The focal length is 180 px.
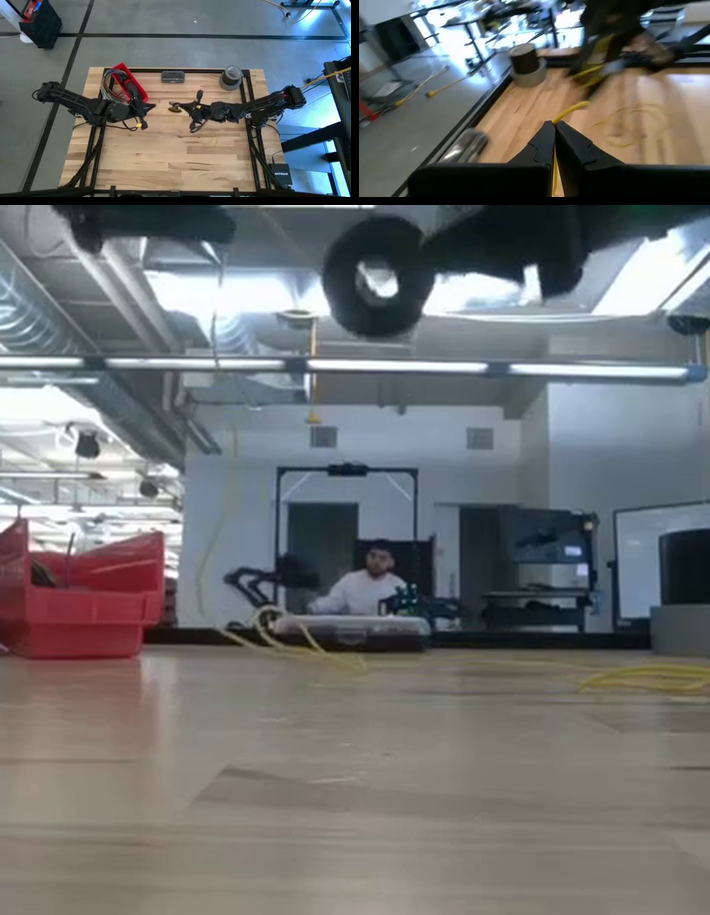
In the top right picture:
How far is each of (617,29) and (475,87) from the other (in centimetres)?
264.5

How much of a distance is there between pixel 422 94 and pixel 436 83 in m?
0.33

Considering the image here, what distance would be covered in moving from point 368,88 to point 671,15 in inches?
198.20

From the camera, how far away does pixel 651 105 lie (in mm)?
455

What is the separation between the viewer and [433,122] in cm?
217.1

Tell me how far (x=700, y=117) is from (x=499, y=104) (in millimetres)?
543

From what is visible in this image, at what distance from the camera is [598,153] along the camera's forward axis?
6.5cm

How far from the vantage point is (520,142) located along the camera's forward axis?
0.46 meters

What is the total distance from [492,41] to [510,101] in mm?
3294

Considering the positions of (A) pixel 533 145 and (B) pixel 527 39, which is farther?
(B) pixel 527 39

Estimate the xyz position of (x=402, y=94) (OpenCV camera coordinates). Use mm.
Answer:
(-2244, -107, 2941)

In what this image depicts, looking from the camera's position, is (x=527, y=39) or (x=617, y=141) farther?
(x=527, y=39)

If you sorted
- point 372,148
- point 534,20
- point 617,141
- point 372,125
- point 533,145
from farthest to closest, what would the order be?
point 534,20
point 372,125
point 372,148
point 617,141
point 533,145

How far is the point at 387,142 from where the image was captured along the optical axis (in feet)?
6.73

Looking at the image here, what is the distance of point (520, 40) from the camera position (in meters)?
3.37

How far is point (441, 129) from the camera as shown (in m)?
2.02

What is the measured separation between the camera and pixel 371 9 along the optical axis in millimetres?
2905

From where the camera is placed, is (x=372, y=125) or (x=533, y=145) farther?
(x=372, y=125)

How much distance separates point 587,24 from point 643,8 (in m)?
0.07

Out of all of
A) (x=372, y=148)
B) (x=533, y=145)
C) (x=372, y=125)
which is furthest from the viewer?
(x=372, y=125)

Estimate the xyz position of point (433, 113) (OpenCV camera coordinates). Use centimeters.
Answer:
(-135.0, 18.3, 232.9)

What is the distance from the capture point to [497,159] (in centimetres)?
43.6

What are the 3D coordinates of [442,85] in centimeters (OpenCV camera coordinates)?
(-156.2, -24.6, 296.9)
